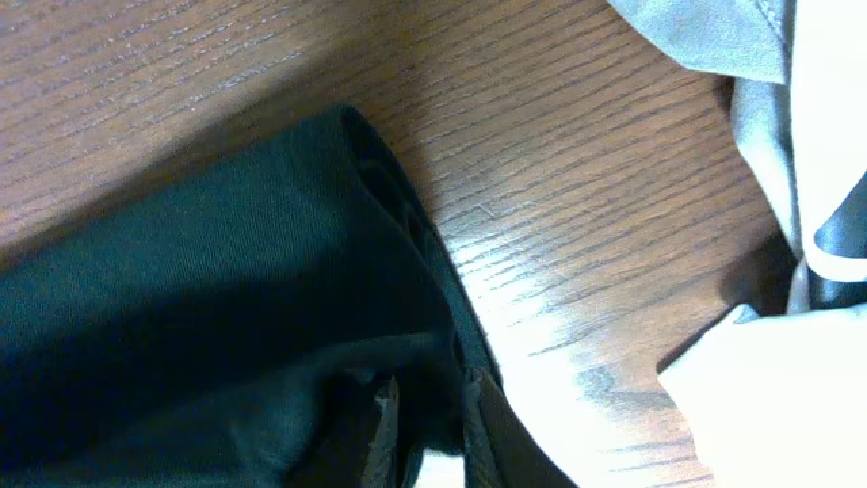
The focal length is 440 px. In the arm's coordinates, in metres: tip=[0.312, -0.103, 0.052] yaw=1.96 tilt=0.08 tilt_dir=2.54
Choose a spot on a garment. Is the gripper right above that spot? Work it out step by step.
Garment: at (239, 331)
Spot straight below the gripper: (418, 282)
Error right in the picture ≈ -0.064 m
Error up in the picture ≈ -0.020 m
Picture right, in the arm's axes = (cos(yaw), sin(yaw)) = (cos(1.96), sin(1.96)) = (-0.379, 0.925)
Picture up, in the arm's axes = (-sin(yaw), cos(yaw)) = (-0.925, -0.379)
Move = error right × picture right + error up × picture up = -0.064 × (-0.379, 0.925) + (-0.020) × (-0.925, -0.379) = (0.043, -0.052) m
New position = tip + move = (0.312, -0.103) + (0.043, -0.052) = (0.355, -0.155) m
Length of the move = √(0.043² + (-0.052)²) = 0.067 m
Lined up (within 0.02 m)? 0.067 ≥ 0.02, so no
